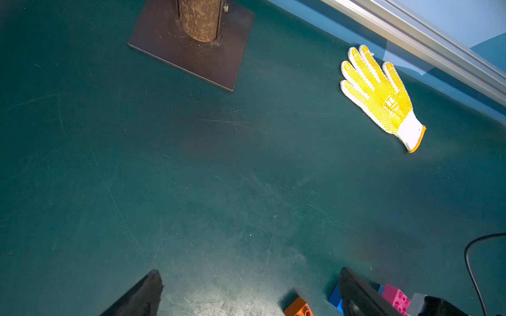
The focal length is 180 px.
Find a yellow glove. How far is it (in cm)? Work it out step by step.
Position in the image: (376, 92)
Opposite edges: (351, 63), (424, 131)
Apparent size = √((424 - 351)² + (131 - 63)²) = 100 px
True size ≈ 20.3 cm
Depth = focal length · true size / apparent size = 180 · 20.3 / 100 = 36.5 cm
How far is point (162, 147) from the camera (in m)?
0.228
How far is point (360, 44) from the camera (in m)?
0.372
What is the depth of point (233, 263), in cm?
23.4
